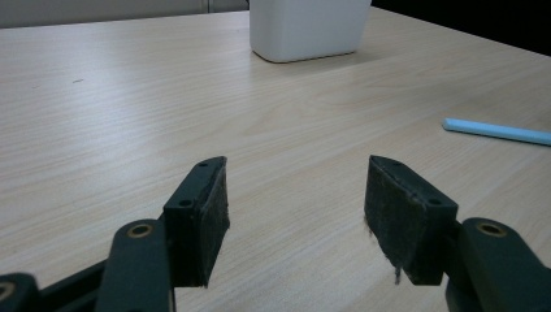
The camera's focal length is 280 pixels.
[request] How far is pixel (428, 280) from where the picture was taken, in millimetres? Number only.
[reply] 74
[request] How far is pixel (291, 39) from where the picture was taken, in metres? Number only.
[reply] 0.315
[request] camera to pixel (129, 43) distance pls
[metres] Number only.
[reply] 0.349
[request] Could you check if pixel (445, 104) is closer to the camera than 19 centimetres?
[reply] no
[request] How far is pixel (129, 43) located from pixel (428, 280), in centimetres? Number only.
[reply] 39.4
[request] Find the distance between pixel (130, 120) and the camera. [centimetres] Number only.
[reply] 21.9
